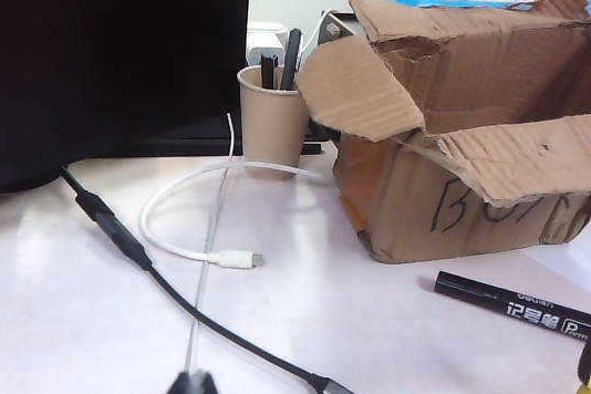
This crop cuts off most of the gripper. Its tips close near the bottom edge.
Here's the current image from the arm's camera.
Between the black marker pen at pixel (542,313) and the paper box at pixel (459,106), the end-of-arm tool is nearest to the black marker pen.
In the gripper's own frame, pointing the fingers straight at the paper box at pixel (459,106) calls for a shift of 0.179 m right and 0.061 m down.
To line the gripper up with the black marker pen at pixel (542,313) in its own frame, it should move 0.197 m right and 0.147 m down.
